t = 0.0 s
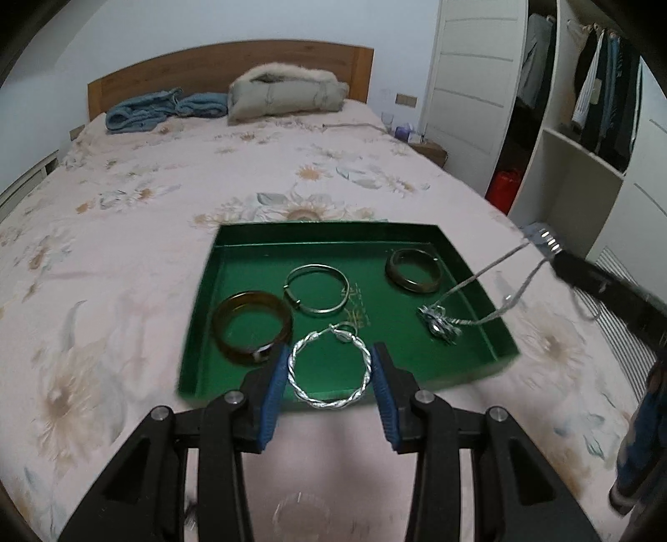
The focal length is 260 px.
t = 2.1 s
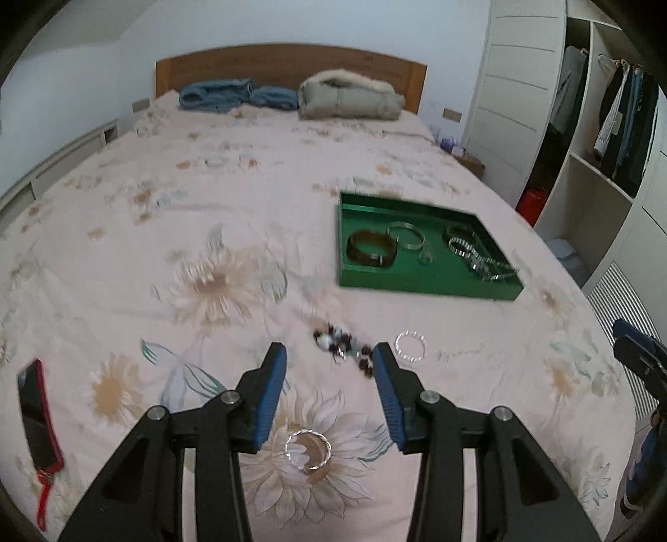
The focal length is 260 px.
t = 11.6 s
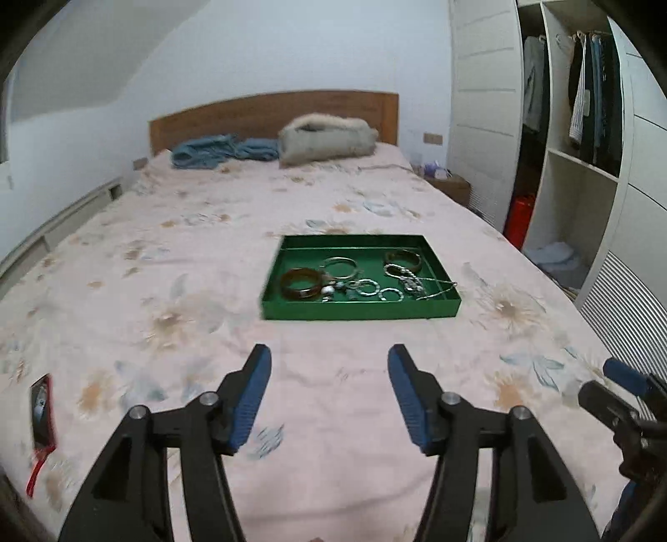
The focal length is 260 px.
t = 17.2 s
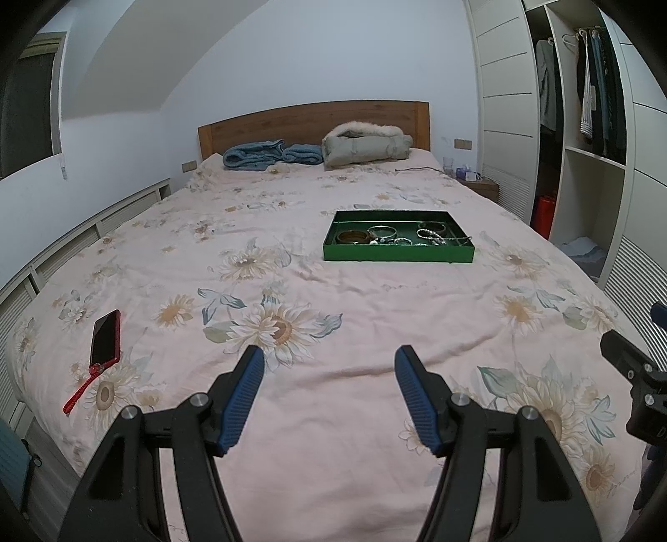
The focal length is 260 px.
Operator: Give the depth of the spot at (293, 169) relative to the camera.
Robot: 150.9 centimetres
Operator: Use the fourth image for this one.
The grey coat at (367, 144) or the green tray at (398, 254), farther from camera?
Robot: the grey coat
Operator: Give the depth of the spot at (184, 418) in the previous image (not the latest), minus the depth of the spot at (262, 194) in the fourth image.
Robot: -100.3 centimetres
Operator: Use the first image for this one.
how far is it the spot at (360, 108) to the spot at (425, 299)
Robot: 122.1 centimetres
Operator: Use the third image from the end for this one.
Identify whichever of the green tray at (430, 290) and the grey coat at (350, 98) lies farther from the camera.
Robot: the grey coat
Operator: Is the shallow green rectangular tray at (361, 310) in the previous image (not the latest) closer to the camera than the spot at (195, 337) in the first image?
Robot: no
